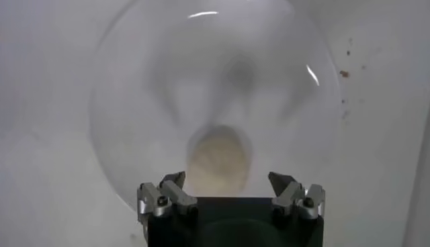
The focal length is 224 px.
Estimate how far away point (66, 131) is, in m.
0.274
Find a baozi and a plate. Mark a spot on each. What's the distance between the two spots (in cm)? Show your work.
Baozi: at (219, 161), depth ~ 29.2 cm
Plate: at (135, 101), depth ~ 27.4 cm
Gap across the image ~ 13.0 cm
Depth gap = 29.2 - 27.4 = 1.8 cm
Total distance = sqrt(gap across the image**2 + depth gap**2) = sqrt(13.0**2 + 1.8**2) = 13.1 cm
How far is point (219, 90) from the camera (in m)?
0.290
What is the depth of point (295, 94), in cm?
29.9
